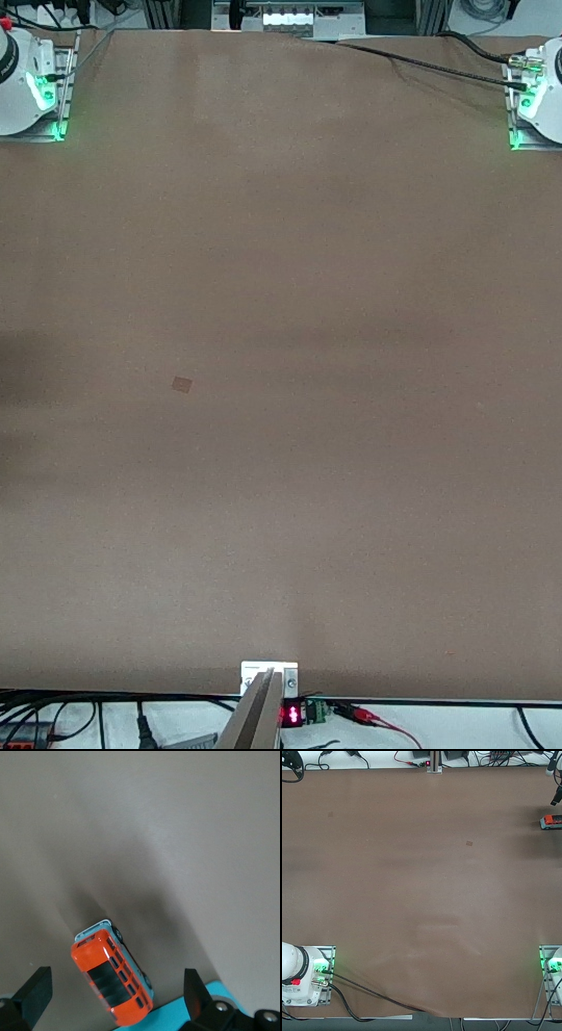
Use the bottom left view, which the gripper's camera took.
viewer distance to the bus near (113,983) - 23.8 cm
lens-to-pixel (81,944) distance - 23.7 cm
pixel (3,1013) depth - 9.9 cm
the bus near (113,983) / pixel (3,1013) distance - 14.9 cm
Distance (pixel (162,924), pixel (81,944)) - 10.1 cm
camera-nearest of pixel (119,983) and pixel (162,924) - pixel (119,983)
